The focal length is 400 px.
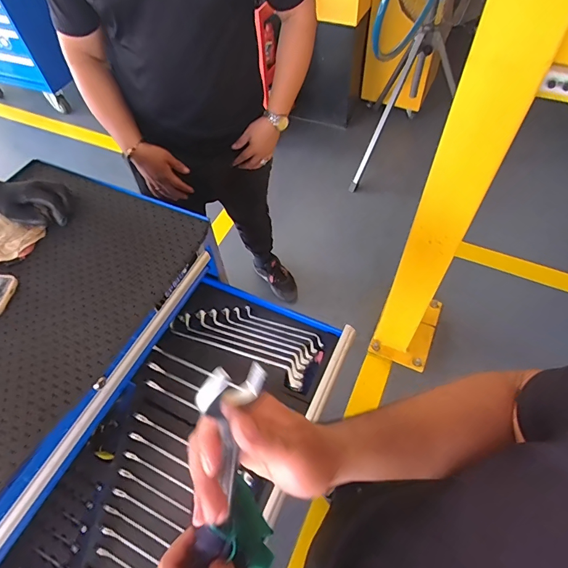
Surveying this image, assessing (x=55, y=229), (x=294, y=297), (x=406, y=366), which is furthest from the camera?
(x=294, y=297)

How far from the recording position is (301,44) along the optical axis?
3.042ft

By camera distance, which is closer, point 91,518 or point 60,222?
point 91,518

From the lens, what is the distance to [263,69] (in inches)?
74.27

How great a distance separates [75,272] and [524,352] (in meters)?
1.862

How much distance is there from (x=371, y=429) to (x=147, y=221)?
59.5cm

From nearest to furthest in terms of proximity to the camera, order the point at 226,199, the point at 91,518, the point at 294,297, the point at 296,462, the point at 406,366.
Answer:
the point at 296,462 < the point at 91,518 < the point at 226,199 < the point at 406,366 < the point at 294,297

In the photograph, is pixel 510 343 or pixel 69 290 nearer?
pixel 69 290

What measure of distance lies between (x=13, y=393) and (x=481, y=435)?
1.991 ft

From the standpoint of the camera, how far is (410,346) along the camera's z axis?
1591 mm

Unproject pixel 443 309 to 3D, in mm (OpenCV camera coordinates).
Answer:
(691, 111, 1705)

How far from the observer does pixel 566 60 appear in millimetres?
717

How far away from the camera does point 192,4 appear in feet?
2.532

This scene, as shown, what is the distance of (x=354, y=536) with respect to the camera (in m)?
0.433

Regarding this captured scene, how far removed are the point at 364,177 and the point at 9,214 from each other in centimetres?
171.5

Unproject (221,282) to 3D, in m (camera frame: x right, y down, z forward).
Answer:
(-0.135, -0.005, 0.855)

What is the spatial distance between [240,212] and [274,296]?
1.624ft

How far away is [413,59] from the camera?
1.827 meters

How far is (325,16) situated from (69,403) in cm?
212.8

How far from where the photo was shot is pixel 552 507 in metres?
0.226

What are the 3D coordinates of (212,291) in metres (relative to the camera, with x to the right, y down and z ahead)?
(-0.153, 0.015, 0.853)

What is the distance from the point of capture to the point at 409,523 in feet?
1.152

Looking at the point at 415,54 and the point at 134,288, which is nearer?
the point at 134,288
